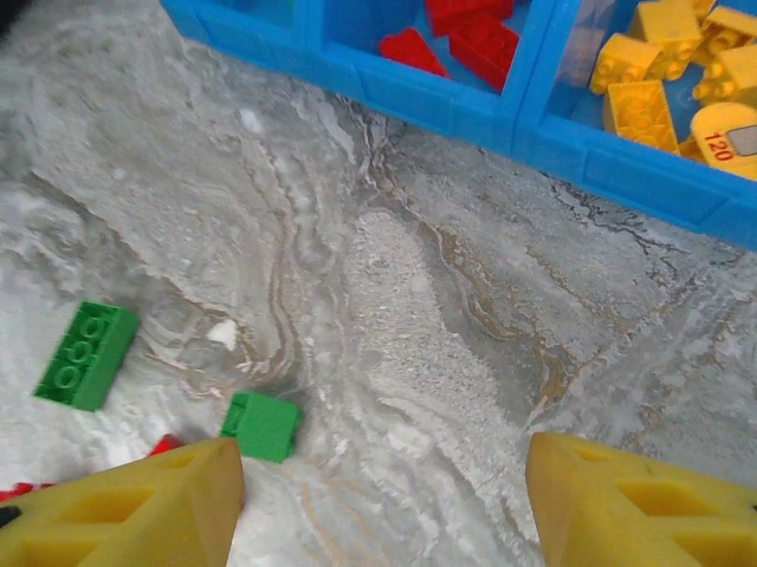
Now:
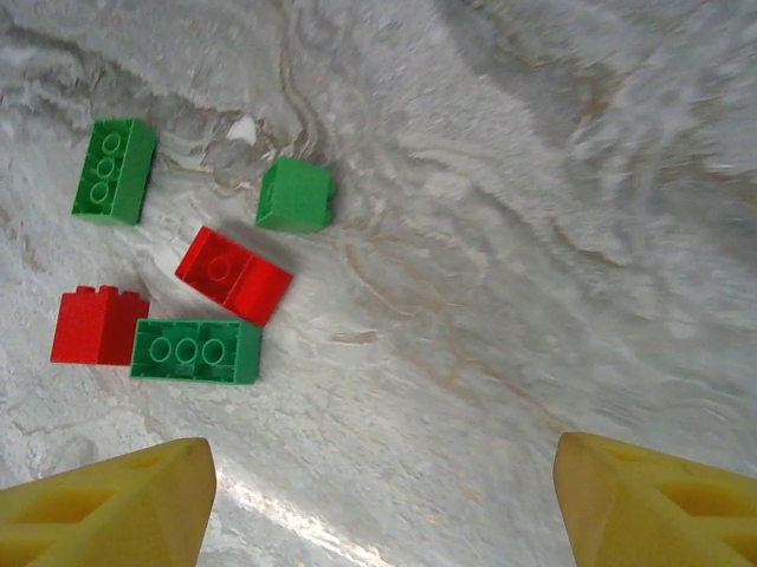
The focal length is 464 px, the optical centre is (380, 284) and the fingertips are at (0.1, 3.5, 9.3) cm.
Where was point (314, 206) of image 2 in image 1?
[278, 440]
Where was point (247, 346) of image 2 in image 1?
out of view
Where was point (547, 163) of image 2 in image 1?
[504, 438]
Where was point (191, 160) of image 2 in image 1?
[167, 351]
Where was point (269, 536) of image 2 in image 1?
out of view
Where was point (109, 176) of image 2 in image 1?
[81, 361]
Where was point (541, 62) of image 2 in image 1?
[509, 332]
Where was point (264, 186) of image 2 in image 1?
[234, 402]
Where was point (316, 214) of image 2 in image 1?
[278, 448]
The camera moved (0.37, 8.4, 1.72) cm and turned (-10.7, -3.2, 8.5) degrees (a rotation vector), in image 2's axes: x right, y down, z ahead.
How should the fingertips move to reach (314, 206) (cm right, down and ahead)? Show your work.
Same point in image 1: (278, 440)
Lens distortion: small
Without the rotation = (278, 440) rotated by (10.7, 3.2, -8.5) degrees = (325, 358)
Disparity in y = 358 - 206 = 152 px
Pixels from centre = 358 - 284 = 74 px
Depth = (focal length × move down - pixels from centre × move ahead) / disparity = (464 × 8.4 - 74 × 1.72) / 152 = (3897.6 - 127.28) / 152 = 3770.32 / 152 = 24.8 cm
Right of the camera = (x - centre x) × depth / focal length = (314 - 380) × 24.8 / 464 = -3.5 cm
Down from the camera = (y - centre y) × depth / focal length = (206 - 284) × 24.8 / 464 = -4.2 cm
Offset = (right, down, depth) - fingertips = (-3.5, -4.2, 24.8) - (0.1, 3.5, 9.3) = (-3.6, -7.7, 15.5) cm
Would the fingertips close on that exact spot? no
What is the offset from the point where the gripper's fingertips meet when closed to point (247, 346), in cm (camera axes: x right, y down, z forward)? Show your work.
Same point in image 1: out of view, so can't triangulate
Depth ≈ 23.5 cm
Right of the camera = (x - centre x) × depth / focal length = (247 - 380) × 23.5 / 464 = -6.7 cm
Down from the camera = (y - centre y) × depth / focal length = (346 - 284) × 23.5 / 464 = 3.1 cm
Offset = (right, down, depth) - fingertips = (-6.7, 3.1, 23.5) - (0.1, 3.5, 9.3) = (-6.8, -0.4, 14.2) cm
Would the fingertips close on that exact spot? no
